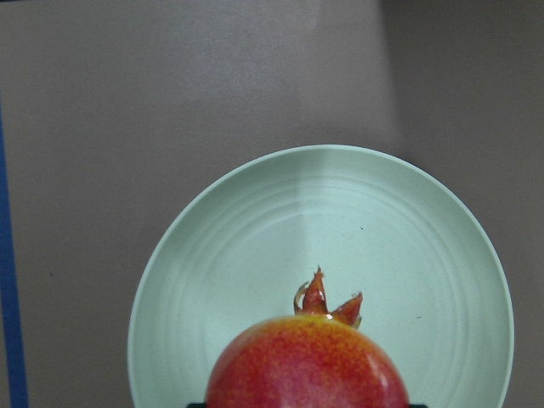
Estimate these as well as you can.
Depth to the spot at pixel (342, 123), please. 263 mm
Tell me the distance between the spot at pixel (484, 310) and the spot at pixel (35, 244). 283 mm
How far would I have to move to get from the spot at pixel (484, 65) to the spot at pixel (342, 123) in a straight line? 114 mm
